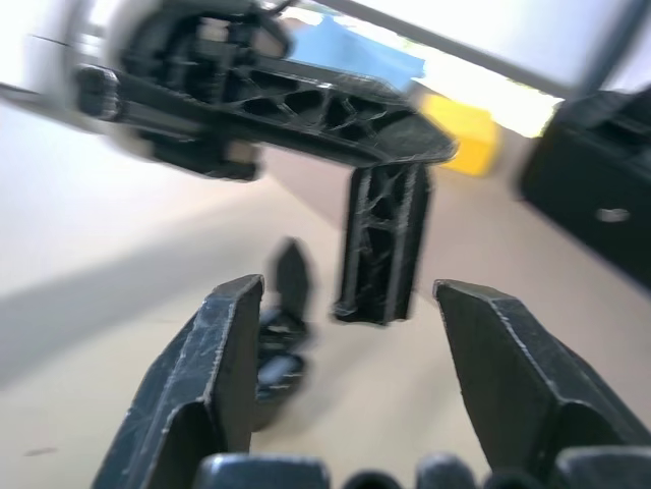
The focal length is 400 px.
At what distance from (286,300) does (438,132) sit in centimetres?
14.9

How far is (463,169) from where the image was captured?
18.05 inches

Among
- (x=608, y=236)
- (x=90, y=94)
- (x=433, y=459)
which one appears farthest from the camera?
(x=608, y=236)

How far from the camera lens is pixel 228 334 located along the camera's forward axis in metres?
0.07

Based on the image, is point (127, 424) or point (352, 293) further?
point (352, 293)

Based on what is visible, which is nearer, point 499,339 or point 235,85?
point 499,339

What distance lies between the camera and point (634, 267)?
0.35 metres

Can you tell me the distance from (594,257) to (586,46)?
0.34m

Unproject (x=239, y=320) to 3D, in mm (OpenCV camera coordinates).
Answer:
(-17, 15, 76)

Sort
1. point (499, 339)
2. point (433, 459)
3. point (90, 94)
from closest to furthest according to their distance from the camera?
point (433, 459), point (499, 339), point (90, 94)

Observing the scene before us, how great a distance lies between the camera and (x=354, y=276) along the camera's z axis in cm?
12.9

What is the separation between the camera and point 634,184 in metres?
0.32

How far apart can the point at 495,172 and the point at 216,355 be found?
0.47m

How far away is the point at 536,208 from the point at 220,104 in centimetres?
38.2

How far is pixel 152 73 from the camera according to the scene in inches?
5.31

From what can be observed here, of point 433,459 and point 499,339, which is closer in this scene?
point 433,459

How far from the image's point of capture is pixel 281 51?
0.506 feet

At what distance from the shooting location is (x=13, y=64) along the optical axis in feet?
0.49

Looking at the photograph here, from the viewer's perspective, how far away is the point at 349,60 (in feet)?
1.87

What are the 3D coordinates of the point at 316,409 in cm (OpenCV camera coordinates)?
(-0.7, 10.7, 25.6)

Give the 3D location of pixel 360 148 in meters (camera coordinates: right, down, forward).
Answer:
(0.010, -0.029, 0.124)

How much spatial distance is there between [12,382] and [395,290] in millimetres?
256

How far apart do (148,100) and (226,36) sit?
3.8 centimetres
